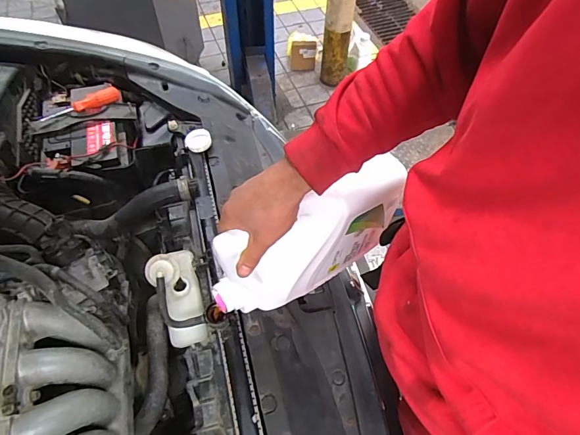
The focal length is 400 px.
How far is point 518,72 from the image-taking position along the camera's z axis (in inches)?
9.00

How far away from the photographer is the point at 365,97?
0.403 m

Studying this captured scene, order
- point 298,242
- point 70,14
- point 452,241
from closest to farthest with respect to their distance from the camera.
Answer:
point 452,241 < point 298,242 < point 70,14

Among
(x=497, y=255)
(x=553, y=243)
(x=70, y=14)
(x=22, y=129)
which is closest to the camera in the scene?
(x=553, y=243)

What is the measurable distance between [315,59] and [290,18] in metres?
0.550

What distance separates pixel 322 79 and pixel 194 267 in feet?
5.835

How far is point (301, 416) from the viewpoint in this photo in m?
0.571

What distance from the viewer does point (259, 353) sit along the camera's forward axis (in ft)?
1.963

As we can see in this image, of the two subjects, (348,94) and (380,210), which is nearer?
(348,94)

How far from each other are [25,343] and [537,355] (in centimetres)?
62.4

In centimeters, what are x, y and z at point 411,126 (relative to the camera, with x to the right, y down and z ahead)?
(12.7, -9.5, 42.1)

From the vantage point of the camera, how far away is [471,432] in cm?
28.6

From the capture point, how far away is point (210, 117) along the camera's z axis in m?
0.875

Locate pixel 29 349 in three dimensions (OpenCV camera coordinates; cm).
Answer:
(-36.9, 18.8, 57.3)

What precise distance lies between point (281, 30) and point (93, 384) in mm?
2449

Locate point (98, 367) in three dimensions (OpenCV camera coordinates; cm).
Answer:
(-28.9, 22.7, 61.0)

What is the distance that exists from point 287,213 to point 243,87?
1696mm

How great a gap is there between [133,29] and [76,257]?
158.6 centimetres

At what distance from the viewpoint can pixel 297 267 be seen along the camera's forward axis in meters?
0.567

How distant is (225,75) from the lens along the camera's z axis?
232.5 centimetres

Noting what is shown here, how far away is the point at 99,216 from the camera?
858mm

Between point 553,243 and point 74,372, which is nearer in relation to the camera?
point 553,243

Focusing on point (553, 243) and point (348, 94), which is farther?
point (348, 94)
